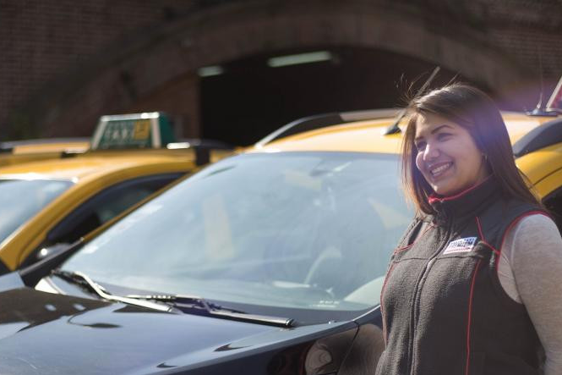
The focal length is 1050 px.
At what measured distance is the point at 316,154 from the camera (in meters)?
4.03

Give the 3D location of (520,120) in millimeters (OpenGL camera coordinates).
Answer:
(835, 233, -3778)

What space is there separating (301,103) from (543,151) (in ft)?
70.8

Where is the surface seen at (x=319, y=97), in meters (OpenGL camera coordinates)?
(0.86, 2.04, -24.27)

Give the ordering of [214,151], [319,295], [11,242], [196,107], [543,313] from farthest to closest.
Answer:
[196,107] → [214,151] → [11,242] → [319,295] → [543,313]

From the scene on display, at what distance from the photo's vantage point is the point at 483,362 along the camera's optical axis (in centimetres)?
244

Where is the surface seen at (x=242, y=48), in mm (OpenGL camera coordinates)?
(-631, 2286, -17462)

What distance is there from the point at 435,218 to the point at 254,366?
0.58 m

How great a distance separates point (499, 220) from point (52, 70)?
546 inches

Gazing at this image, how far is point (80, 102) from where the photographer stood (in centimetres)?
1560

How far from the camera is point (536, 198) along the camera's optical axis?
2595mm

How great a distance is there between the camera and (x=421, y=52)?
19.6 meters

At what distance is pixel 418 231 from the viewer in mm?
2784

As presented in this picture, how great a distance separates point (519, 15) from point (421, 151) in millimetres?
18810

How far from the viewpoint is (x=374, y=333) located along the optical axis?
2.83 metres

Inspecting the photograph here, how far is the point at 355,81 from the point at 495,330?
2038 centimetres

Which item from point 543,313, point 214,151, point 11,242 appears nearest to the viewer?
point 543,313

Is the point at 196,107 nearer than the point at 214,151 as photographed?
No

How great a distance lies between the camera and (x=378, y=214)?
3.49 m

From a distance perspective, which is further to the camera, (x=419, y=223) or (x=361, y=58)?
(x=361, y=58)

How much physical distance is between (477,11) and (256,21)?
5095 millimetres

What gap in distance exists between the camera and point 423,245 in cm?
265

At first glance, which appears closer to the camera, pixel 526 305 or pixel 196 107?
pixel 526 305
